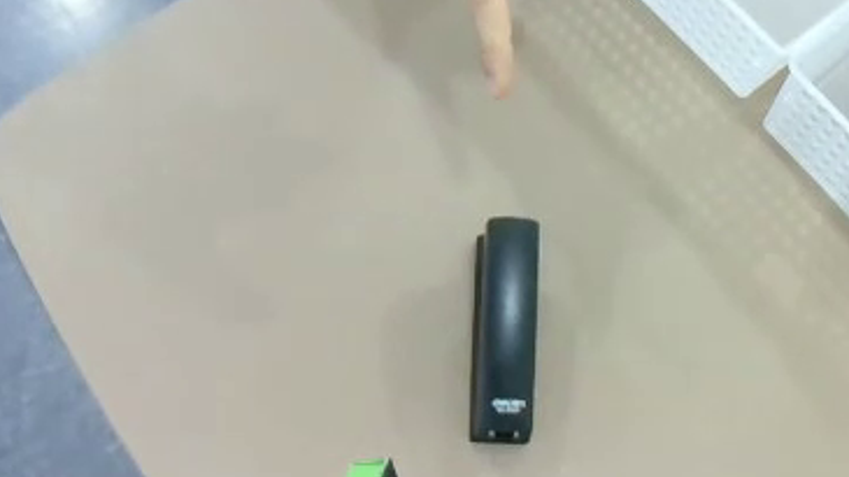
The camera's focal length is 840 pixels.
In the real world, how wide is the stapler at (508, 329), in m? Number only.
0.033
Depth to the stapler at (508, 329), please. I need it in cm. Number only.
42.2
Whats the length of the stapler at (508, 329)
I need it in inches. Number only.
4.6
